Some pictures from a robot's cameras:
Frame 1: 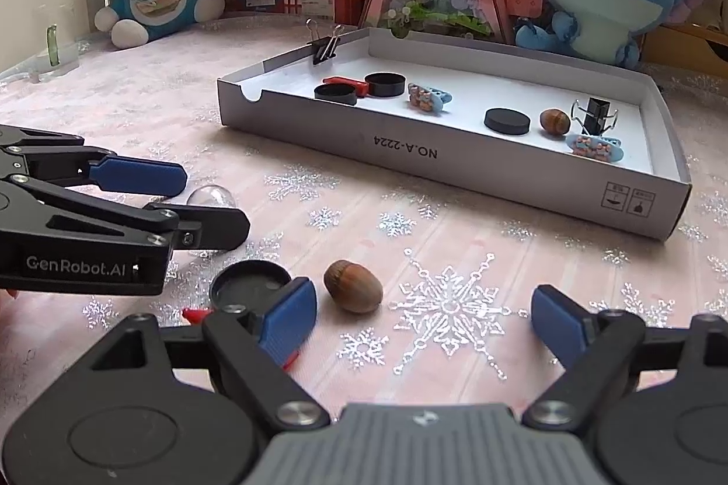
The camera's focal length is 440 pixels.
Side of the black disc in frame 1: right.
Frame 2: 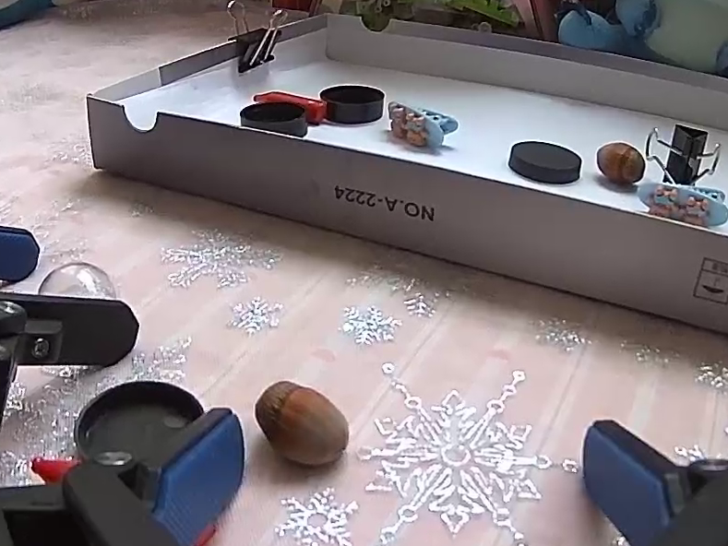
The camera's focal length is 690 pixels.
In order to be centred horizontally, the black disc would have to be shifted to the left.
